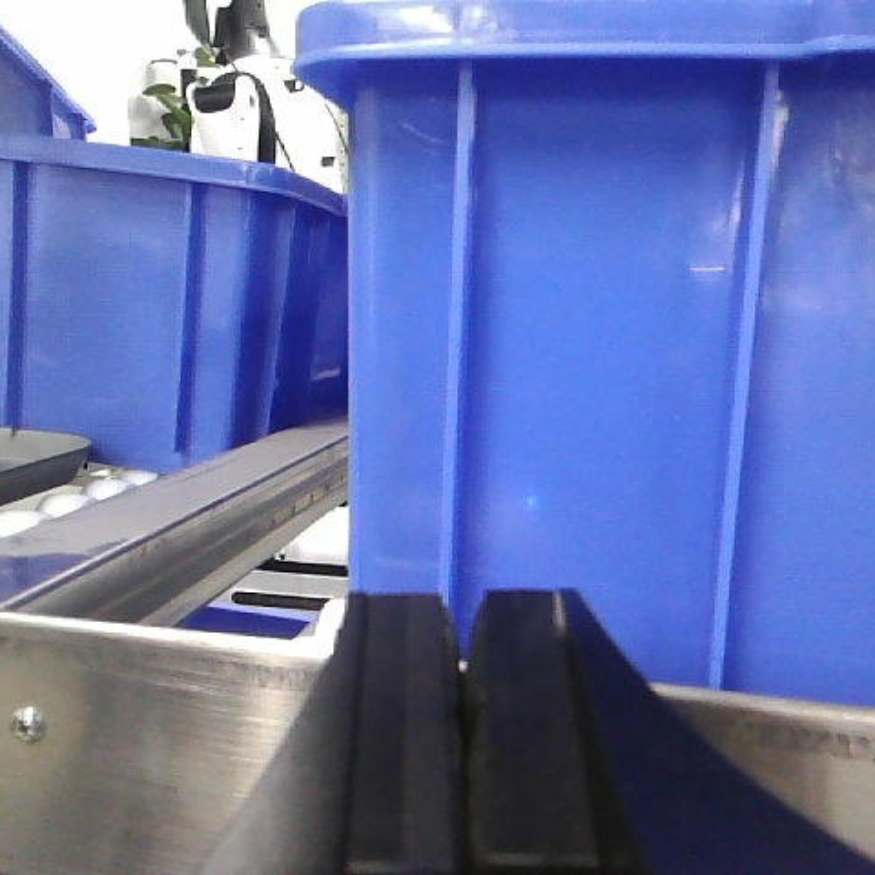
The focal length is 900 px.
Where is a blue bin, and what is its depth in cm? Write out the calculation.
Pixel: (143, 301)
Edge pixels: (86, 433), (119, 145)
Size in pixels = √((119 − 86)² + (433 − 145)²) = 290 px
Actual size ≈ 16.0 cm
Distance = focal length × actual size ÷ size in pixels = 900 × 16.0 ÷ 290 = 49.7 cm
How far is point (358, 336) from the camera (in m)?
0.229
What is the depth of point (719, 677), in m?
0.219
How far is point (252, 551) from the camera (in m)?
0.410
